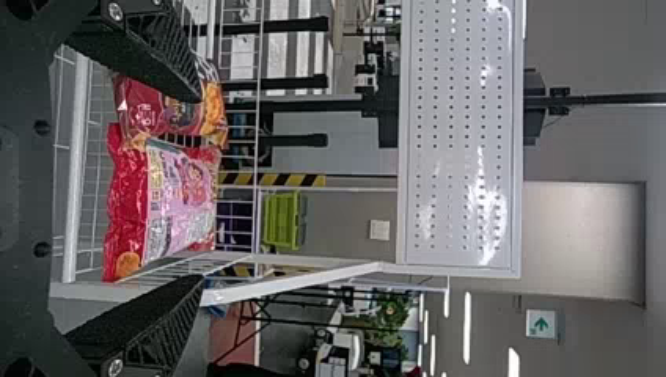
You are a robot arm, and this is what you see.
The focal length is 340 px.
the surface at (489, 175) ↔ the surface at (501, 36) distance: 236 mm
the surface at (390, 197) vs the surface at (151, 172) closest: The surface at (151, 172)
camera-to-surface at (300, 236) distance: 2113 mm
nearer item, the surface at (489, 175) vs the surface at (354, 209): The surface at (489, 175)
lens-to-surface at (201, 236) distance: 520 mm
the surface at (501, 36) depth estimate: 564 mm
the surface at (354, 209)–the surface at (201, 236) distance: 1759 mm
